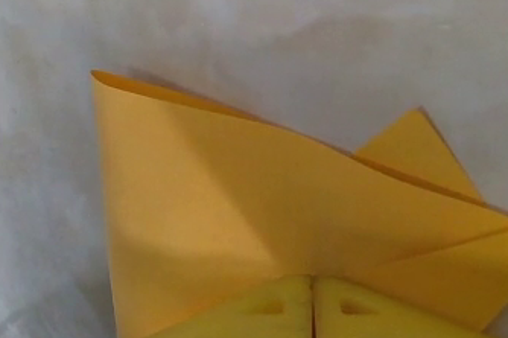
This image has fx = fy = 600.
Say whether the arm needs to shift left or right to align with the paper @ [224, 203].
left

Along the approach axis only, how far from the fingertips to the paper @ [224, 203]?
0.013 m

